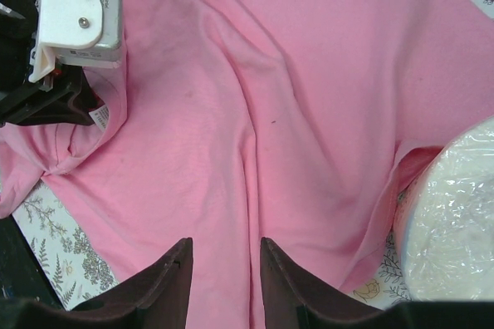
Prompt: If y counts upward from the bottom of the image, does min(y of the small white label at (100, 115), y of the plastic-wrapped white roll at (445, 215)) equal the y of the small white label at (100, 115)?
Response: No.

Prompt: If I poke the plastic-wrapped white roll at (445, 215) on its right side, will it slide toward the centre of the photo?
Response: Yes.

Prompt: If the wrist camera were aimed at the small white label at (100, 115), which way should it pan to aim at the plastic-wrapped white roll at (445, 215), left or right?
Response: Right.

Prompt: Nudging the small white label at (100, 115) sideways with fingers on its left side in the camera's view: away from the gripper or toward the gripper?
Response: Toward the gripper.

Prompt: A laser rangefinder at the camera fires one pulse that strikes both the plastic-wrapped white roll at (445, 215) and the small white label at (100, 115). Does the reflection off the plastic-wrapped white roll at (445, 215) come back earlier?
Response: Yes.

